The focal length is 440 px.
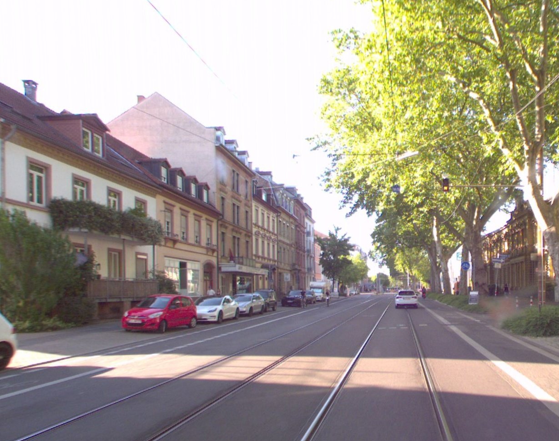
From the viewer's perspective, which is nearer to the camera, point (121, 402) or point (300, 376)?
point (121, 402)

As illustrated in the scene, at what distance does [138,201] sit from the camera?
31.0 m

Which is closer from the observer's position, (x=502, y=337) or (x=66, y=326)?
(x=502, y=337)

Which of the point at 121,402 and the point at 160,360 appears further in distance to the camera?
the point at 160,360

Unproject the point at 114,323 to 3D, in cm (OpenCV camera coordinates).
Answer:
(-763, 507, 2363)

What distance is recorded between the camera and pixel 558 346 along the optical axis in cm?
976

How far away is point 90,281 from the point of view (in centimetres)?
2297

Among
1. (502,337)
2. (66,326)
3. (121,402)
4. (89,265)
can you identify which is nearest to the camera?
(121,402)

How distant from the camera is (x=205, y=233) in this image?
40.1 metres

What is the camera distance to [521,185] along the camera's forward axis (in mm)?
16947

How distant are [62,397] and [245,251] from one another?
42792 mm

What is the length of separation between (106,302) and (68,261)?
21.3 feet

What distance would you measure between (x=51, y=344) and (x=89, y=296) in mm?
7404

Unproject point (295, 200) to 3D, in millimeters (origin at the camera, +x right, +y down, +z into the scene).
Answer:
(3186, -3062, 74895)

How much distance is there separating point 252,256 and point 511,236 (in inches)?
1328

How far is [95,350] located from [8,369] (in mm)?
3151

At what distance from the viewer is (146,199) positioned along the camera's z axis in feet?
104

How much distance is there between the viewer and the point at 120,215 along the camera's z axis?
25810 mm

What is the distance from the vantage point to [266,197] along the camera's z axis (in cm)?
5943

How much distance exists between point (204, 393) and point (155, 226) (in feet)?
74.6

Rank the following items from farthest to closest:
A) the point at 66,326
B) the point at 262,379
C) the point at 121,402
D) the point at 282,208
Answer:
1. the point at 282,208
2. the point at 66,326
3. the point at 262,379
4. the point at 121,402

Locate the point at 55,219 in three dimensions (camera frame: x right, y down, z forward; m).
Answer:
(-9.65, 0.18, 23.48)

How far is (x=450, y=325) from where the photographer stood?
15.9 meters
